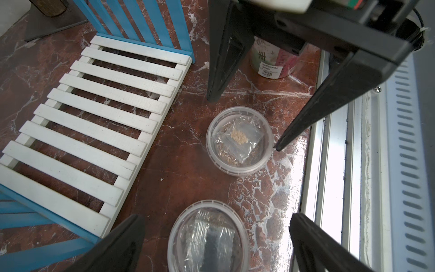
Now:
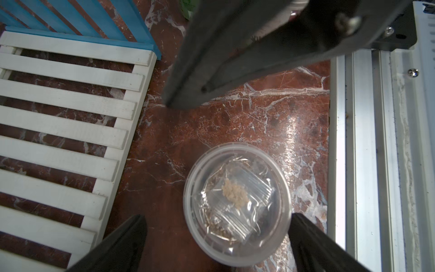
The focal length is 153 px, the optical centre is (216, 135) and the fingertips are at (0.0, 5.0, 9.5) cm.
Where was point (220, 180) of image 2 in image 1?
[229, 130]
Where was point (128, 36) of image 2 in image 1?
[175, 45]
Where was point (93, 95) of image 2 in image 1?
[147, 79]
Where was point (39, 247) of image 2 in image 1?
[98, 168]
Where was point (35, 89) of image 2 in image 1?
[108, 71]
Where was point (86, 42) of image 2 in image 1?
[147, 46]
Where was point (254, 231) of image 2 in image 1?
[249, 157]
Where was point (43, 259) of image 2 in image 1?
[98, 178]
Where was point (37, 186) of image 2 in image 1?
[102, 131]
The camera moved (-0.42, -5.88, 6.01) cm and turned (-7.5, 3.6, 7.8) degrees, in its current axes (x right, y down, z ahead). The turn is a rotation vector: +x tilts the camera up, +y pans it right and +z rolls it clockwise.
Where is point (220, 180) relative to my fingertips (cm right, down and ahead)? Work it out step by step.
Same point in image 1: (229, 130)
Lens distortion: small
Without the rotation = (229, 130) rotated by (7.5, -3.6, -7.8) degrees = (217, 109)
Disparity in y = 109 − 180 = -71 px
Pixels from centre = 109 − 135 = -26 px
Depth = (focal length × move down − pixels from centre × move ahead) / disparity = (153 × (-5.88) − (-26) × 6.01) / (-71) = (-899.64 − (-156.26)) / (-71) = -743.38 / (-71) = 10.5 cm
Right of the camera ≈ 0.3 cm
Down from the camera ≈ 2.9 cm
Offset = (right, down, depth) − fingertips = (0.3, 2.9, 10.5) − (0.0, 5.0, 9.5) = (0.3, -2.1, 1.0) cm
Between the fingers? no
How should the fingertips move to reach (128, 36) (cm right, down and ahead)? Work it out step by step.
Same point in image 1: (175, 45)
Lens distortion: small, but non-square pixels can throw off triangulation
Depth by eye ≈ 21.3 cm
Right of the camera ≈ -12.4 cm
Down from the camera ≈ -13.0 cm
Offset = (right, down, depth) − fingertips = (-12.4, -13.0, 21.3) − (0.0, 5.0, 9.5) = (-12.4, -18.0, 11.8) cm
Between the fingers? no
